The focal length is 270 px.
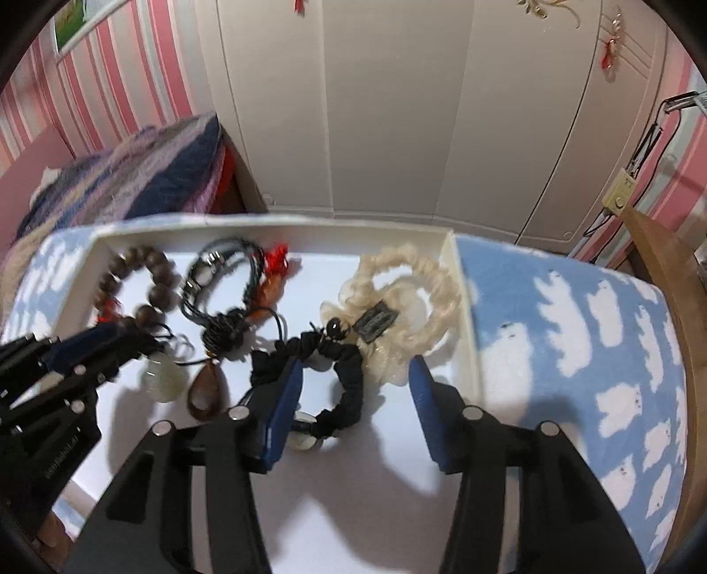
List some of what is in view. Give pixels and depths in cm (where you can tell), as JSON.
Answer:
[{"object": "pale jade pendant", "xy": [166, 375], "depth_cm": 14.0}, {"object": "wooden desk", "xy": [654, 247]}, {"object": "cream scrunchie", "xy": [416, 305], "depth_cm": 15.7}, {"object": "black braided bracelet", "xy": [349, 388]}]

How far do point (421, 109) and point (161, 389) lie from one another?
0.874 m

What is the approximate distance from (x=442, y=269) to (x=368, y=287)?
1.79 inches

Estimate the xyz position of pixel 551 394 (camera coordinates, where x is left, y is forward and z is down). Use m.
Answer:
(-0.135, 0.140, 0.071)

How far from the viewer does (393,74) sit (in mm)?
585

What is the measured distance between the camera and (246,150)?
844 millimetres

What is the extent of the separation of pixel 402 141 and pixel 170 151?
0.837 metres

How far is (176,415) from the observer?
0.136 metres

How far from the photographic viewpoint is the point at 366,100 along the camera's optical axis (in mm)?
670

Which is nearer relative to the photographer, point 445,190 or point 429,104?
point 429,104

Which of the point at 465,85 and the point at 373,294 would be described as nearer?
the point at 373,294

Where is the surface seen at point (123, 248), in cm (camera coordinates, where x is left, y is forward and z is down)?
(22.7, 19.4, -4.1)

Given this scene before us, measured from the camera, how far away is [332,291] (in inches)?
7.25

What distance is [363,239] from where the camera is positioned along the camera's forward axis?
18.4cm

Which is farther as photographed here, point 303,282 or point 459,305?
point 303,282

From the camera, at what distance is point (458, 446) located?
6.6 cm

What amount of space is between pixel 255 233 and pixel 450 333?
149 millimetres

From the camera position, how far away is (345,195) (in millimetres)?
997
